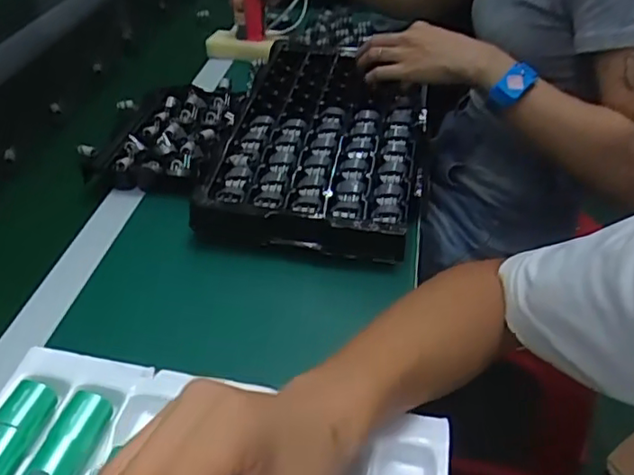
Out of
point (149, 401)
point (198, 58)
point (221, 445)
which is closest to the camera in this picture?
point (221, 445)

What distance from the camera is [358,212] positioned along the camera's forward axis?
0.55m

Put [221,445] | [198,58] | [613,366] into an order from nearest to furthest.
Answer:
[221,445], [613,366], [198,58]

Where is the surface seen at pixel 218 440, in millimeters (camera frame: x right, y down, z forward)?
(-40, 83, 244)

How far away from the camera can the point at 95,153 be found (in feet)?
2.26

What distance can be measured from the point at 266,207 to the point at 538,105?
0.937 ft

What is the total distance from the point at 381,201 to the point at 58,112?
501 mm

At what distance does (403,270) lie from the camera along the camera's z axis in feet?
1.74

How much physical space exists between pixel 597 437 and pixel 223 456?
0.93 m

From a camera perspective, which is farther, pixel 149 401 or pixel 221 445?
pixel 149 401

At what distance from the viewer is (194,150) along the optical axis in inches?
25.64

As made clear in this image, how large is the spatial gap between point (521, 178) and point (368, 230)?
13.47 inches

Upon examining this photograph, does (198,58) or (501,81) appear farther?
(198,58)

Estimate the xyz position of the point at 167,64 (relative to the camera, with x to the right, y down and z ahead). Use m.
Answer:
(-0.245, -0.285, 0.976)

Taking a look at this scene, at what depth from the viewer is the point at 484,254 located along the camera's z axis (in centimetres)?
80.6

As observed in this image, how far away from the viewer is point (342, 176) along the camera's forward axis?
586 mm

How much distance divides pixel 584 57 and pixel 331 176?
0.27 m

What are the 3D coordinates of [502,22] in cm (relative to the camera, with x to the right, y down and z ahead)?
(21.0, -24.5, 68.9)

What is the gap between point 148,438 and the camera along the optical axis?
25.8 cm

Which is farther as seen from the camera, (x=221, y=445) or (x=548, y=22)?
(x=548, y=22)

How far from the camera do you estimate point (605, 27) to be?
56.6 centimetres

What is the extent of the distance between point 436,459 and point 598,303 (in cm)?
14.1

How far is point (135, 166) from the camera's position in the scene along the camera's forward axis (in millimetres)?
629
